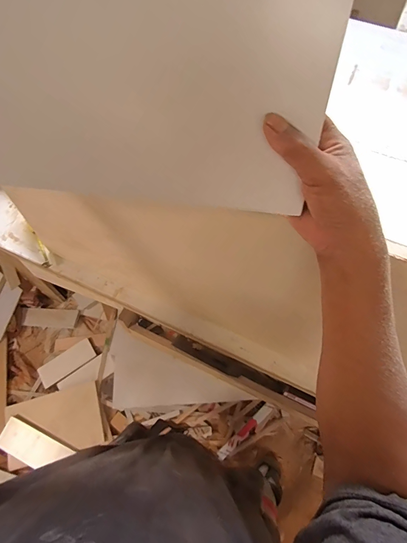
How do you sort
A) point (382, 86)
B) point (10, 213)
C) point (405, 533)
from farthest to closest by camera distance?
point (382, 86)
point (10, 213)
point (405, 533)

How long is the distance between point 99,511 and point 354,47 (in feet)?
4.277

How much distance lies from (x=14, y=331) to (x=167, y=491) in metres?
1.334

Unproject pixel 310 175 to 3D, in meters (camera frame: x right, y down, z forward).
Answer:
(0.078, -0.070, 0.241)

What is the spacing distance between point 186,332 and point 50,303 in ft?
3.280

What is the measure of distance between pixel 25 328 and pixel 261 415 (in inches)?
40.51

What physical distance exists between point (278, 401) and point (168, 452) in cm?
47.0

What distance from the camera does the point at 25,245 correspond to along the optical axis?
0.704m

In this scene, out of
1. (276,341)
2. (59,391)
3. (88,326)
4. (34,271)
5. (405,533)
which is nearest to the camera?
(405,533)

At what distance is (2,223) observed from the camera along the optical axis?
0.732 m

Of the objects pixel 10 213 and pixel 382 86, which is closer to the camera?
pixel 10 213

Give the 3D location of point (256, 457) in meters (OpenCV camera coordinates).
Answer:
(0.191, 0.671, 1.192)

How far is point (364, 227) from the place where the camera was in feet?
0.804

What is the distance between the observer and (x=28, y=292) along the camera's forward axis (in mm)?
1405

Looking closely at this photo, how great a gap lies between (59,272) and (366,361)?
599 millimetres

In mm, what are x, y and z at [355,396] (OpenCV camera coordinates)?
(124, 102, 270)

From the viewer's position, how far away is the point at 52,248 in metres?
0.695

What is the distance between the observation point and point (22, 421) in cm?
122.2

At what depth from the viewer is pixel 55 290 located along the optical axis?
4.551 feet

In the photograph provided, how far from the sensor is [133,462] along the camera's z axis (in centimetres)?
33.9

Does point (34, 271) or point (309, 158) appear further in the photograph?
point (34, 271)

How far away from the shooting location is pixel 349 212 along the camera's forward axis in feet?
0.799
